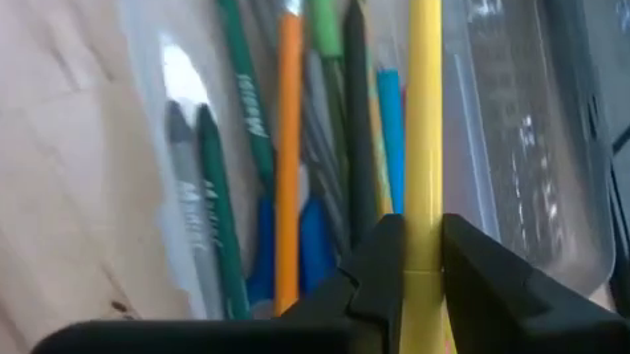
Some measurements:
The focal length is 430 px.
Q: Identify whether the supply box at (349, 116) is left or right of the gripper in the image.
A: Left
Q: how far forward along the approach axis is the supply box at (349, 116) relative to the finger tips
Don't use digits.
A: Seven centimetres
Q: In the picture from the camera on the wrist, what's the up/down difference between the supply box at (349, 116) and the gripper's direction line? Don't use digits.
A: Up by one centimetre
